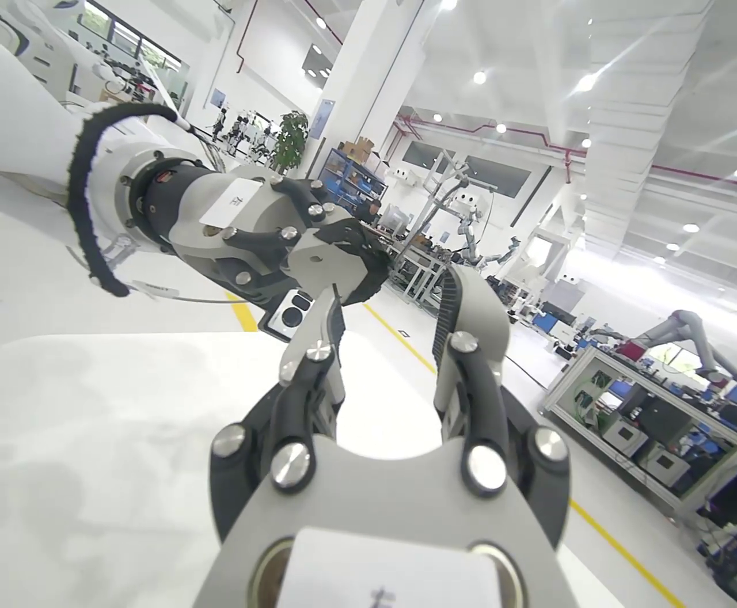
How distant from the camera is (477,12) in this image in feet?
14.036

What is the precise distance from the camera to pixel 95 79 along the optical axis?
1807 millimetres

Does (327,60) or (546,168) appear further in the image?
(327,60)

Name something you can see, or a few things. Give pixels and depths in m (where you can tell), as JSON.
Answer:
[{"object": "white label", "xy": [227, 202], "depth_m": 0.151}, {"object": "black braided cable", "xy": [81, 190]}]

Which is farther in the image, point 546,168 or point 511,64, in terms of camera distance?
point 546,168

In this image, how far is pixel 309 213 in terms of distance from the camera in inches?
5.65

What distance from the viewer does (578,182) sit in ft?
18.751

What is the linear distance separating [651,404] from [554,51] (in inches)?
194.07

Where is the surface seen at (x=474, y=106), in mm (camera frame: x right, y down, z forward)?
(1922, -4068, 5855)

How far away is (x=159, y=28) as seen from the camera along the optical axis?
16.395ft

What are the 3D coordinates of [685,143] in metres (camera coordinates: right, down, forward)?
(4.532, -2.175, 3.926)

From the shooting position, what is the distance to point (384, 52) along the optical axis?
15.240ft

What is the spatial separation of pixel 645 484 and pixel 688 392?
3.291ft

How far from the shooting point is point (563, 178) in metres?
5.814

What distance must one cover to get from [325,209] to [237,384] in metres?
0.361

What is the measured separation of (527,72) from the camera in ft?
15.033

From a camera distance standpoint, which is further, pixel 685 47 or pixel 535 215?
pixel 535 215

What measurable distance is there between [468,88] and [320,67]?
3.941 m
